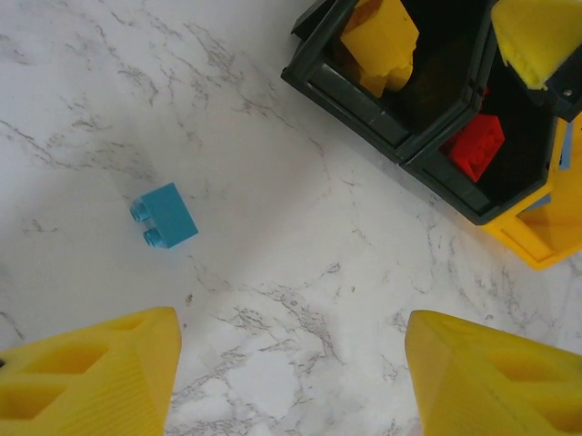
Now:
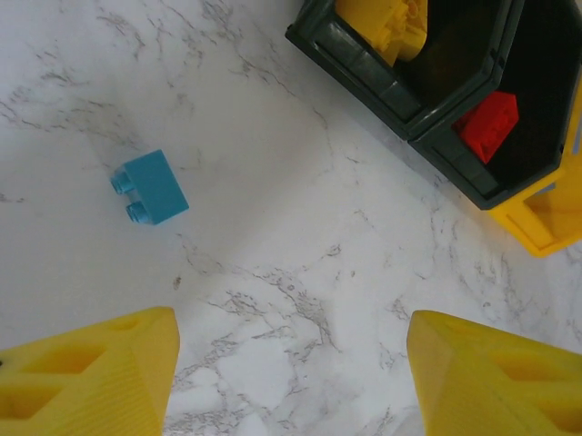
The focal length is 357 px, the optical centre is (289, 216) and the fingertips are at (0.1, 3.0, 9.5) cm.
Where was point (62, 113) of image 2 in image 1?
[89, 154]
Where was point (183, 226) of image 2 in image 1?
[193, 249]
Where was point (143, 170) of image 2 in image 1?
[158, 201]
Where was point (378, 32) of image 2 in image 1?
[365, 68]
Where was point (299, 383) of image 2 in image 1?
[304, 394]
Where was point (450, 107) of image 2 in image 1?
[437, 131]
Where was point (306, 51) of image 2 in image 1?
[300, 89]
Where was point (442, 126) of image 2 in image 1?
[430, 149]
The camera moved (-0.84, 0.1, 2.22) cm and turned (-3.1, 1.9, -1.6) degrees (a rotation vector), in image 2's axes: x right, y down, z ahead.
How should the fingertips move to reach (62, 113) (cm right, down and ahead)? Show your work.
In image 1: (89, 154)
Lens distortion: small
Corrected for the turn = (89, 154) rotated by (3.1, -1.9, 1.6) degrees = (73, 127)
Parallax in y = 127 − 113 = 14 px
Pixels from centre = 127 − 216 = -89 px
Depth = (focal length × move down − pixels from centre × move ahead) ÷ parallax = (357 × 0.1 − (-89) × 2.22) ÷ 14 = (35.7 − (-197.58)) ÷ 14 = 233.28 ÷ 14 = 16.7 cm
Right of the camera ≈ -10.8 cm
Down from the camera ≈ -4.9 cm
Offset = (right, down, depth) − fingertips = (-10.8, -4.9, 16.7) − (0.1, 3.0, 9.5) = (-10.9, -7.9, 7.2) cm
Would the fingertips close on that exact spot? no
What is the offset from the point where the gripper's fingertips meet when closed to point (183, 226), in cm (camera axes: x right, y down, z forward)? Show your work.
In image 1: (193, 249)
Lens distortion: small
Corrected for the turn = (193, 249) rotated by (3.1, -1.9, 1.6) degrees = (180, 227)
Parallax in x = 180 − 183 = -3 px, too small to triangulate
Depth by eye ≈ 20.5 cm
Right of the camera = (x − centre x) × depth ÷ focal length = (183 − 289) × 20.5 ÷ 357 = -6.1 cm
Down from the camera = (y − centre y) × depth ÷ focal length = (226 − 216) × 20.5 ÷ 357 = 0.6 cm
Offset = (right, down, depth) − fingertips = (-6.1, 0.6, 20.5) − (0.1, 3.0, 9.5) = (-6.2, -2.4, 11.0) cm
Would the fingertips close on that exact spot? no
